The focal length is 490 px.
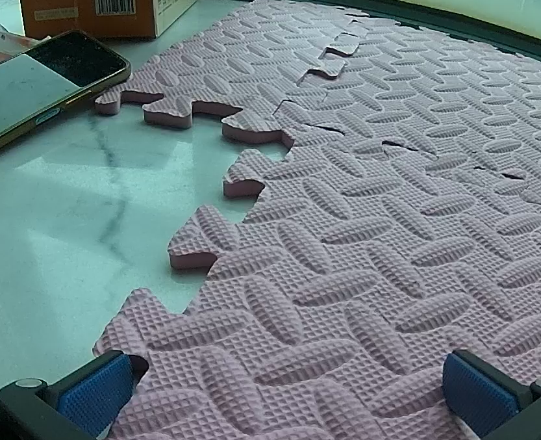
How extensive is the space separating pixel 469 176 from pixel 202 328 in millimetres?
174

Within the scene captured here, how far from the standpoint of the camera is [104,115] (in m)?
0.31

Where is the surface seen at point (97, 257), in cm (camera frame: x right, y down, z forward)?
(-7.7, 1.6, 20.4)

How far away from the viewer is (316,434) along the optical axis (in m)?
0.13

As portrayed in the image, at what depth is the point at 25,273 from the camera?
19.2 cm

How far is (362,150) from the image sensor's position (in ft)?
0.88

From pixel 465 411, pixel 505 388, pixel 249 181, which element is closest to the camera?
pixel 505 388

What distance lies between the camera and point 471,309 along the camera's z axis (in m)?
0.18

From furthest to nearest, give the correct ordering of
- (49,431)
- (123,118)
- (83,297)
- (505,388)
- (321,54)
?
(321,54), (123,118), (83,297), (505,388), (49,431)

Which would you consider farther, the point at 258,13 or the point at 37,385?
the point at 258,13

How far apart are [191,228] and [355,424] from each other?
109mm

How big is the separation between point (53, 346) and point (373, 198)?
0.519 feet

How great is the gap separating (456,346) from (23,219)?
20.6 centimetres

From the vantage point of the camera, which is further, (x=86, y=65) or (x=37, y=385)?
(x=86, y=65)

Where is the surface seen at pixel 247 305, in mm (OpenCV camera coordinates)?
(-9, 31, 175)

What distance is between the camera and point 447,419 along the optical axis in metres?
0.14

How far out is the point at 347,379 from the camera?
0.493 ft

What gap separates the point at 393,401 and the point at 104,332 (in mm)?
102

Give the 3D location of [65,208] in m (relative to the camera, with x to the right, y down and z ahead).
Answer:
(-0.103, -0.007, 0.229)

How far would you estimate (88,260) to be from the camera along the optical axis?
0.20 metres

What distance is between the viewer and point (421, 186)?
242mm

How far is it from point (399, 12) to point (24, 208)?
46.6 cm

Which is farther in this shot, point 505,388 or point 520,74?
point 520,74
